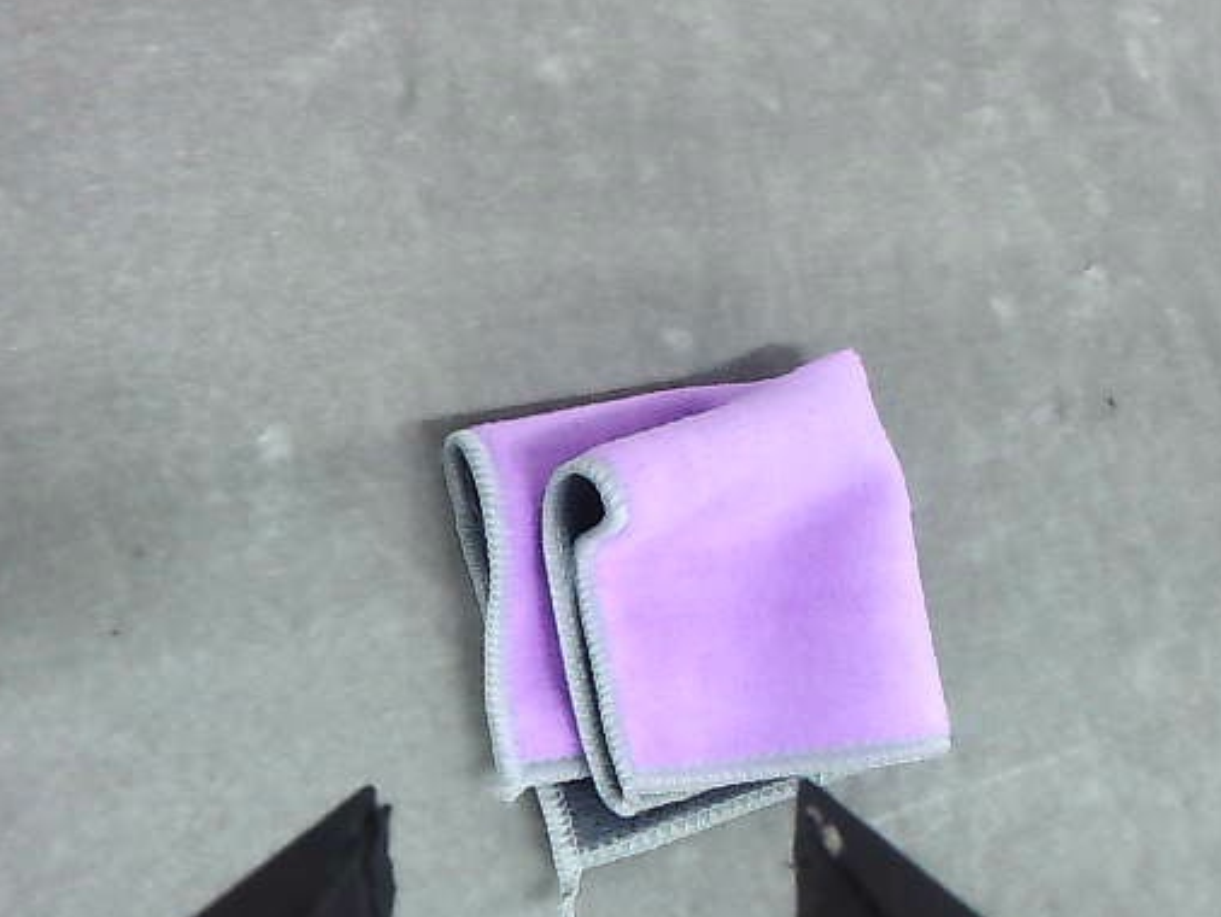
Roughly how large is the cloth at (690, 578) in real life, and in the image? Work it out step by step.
Physical size ~ 12.1 cm
Endpoints: (653, 394), (738, 811)
Apparent size = sqrt((738 - 653)**2 + (811 - 394)**2) = 426 px
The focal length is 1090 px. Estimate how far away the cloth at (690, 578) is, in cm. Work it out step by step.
Depth = focal length * physical size / apparent size = 1090 * 12.1 / 426 = 31.0 cm
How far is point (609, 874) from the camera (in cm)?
30.4
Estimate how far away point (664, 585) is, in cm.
30.8
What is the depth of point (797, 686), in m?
0.321
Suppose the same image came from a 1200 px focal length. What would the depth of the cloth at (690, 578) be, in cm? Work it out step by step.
Depth = focal length * physical size / apparent size = 1200 * 12.1 / 426 = 34.1 cm
